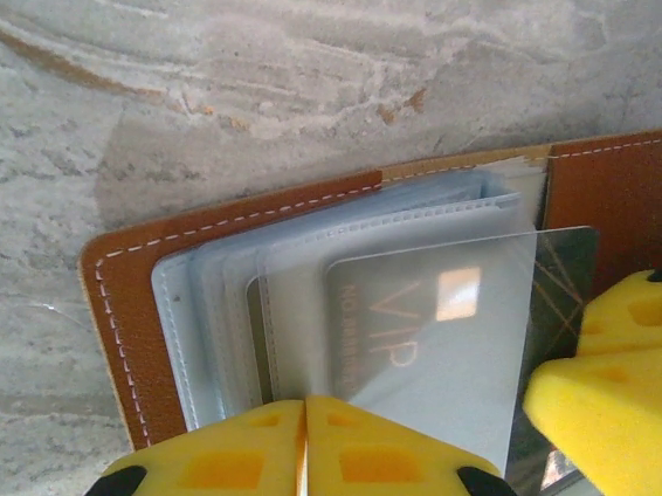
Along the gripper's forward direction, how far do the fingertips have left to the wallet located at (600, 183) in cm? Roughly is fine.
3 centimetres
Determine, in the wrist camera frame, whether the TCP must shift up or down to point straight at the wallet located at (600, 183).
up
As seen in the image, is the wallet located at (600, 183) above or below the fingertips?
above
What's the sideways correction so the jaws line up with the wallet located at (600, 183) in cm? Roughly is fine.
right: 7 centimetres
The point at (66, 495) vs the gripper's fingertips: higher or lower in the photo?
lower
